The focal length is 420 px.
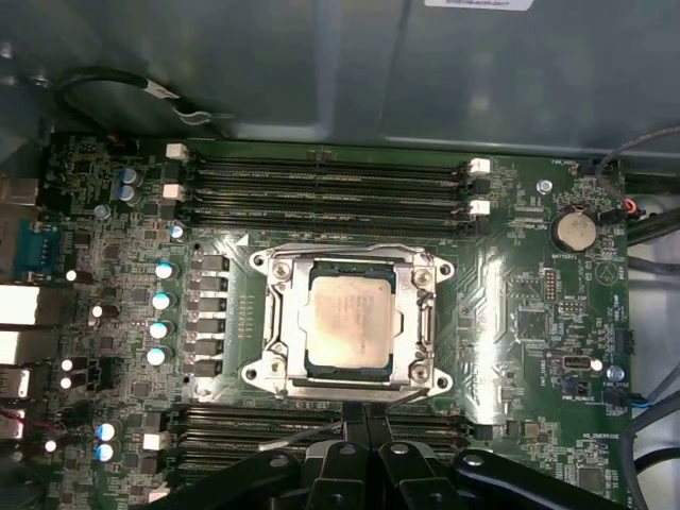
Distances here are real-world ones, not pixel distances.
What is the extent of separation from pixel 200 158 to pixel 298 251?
2.68 inches

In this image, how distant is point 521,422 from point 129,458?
191mm

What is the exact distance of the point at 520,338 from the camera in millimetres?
211

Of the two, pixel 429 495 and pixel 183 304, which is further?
pixel 183 304

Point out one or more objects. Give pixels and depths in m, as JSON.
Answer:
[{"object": "cpu cover", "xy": [278, 320], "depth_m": 0.205}, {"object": "thin metal rod", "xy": [300, 435], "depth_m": 0.201}]

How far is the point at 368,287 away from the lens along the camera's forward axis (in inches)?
8.02

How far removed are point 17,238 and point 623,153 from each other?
0.997 ft

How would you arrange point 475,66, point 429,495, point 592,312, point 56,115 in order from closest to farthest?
point 429,495
point 475,66
point 56,115
point 592,312

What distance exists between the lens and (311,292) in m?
0.204

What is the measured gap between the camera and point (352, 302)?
8.00 inches

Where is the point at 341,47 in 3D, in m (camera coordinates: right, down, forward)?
(0.001, -0.073, 0.143)

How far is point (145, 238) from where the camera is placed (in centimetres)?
21.2

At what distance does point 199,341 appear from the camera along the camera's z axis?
7.93 inches

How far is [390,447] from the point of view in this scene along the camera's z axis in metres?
0.115

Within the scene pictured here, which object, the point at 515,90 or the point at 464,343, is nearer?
the point at 515,90

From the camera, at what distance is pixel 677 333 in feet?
0.742

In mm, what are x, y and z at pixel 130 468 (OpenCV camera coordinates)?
(-99, 100, 200)

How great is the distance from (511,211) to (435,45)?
0.109 m
